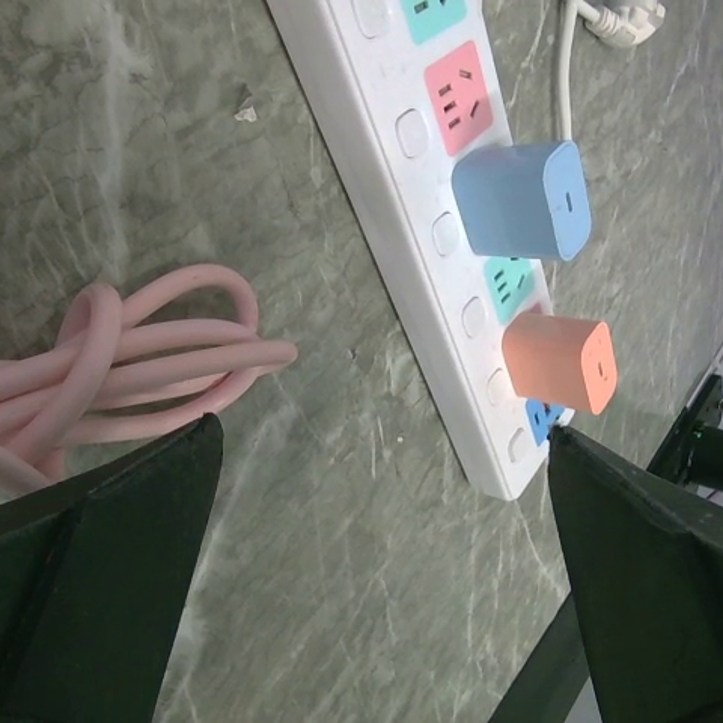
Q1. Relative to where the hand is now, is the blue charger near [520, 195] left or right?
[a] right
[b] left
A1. a

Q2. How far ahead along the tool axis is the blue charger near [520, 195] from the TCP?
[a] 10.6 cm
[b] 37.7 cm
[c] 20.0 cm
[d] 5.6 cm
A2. a

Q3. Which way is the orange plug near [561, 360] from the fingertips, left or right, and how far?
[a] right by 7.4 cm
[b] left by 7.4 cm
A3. a

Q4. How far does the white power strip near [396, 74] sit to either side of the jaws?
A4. Right by 0.1 cm.

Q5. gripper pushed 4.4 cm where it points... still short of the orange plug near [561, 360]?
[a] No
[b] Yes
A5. b

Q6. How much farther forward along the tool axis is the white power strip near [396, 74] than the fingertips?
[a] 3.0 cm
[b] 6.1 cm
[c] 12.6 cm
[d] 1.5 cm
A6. c

